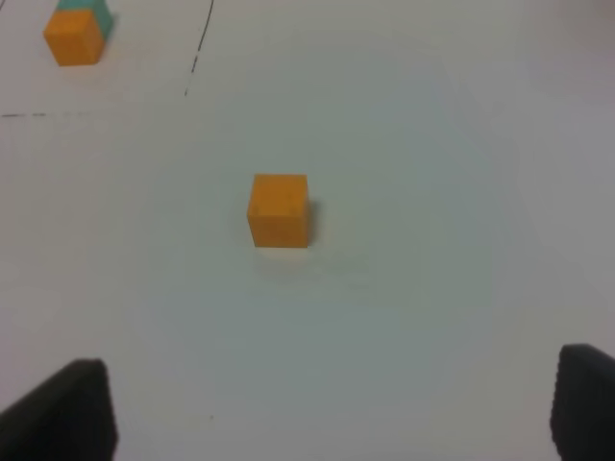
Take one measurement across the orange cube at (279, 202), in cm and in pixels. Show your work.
Actual span: about 5.5 cm
Edge pixels: (279, 174), (279, 247)
Apparent span = 247 - 174 = 73 px
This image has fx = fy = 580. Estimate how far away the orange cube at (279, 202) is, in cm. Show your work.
Distance from the camera = focal length * actual span / apparent span = 580 * 5.5 / 73 = 43.7 cm
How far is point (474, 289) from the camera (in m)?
0.405
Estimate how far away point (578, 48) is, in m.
0.565
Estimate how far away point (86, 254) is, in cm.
45.0
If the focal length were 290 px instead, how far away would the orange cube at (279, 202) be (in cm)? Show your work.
Distance from the camera = focal length * actual span / apparent span = 290 * 5.5 / 73 = 21.8 cm
